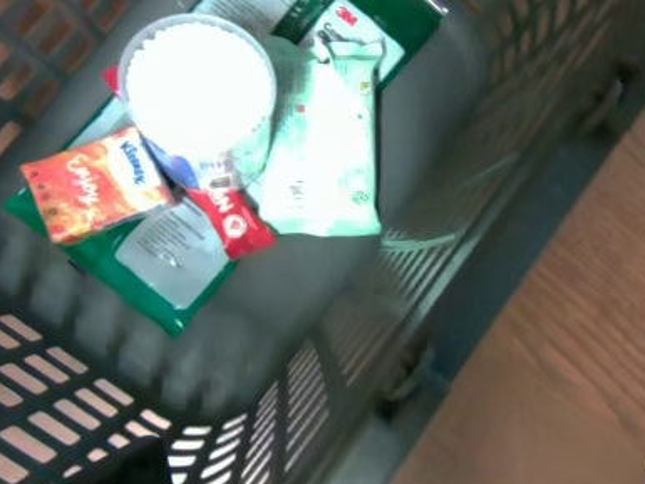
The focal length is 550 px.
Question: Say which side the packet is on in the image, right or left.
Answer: Left.

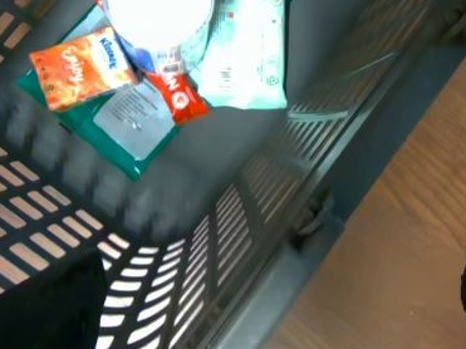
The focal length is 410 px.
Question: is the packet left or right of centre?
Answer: Left.

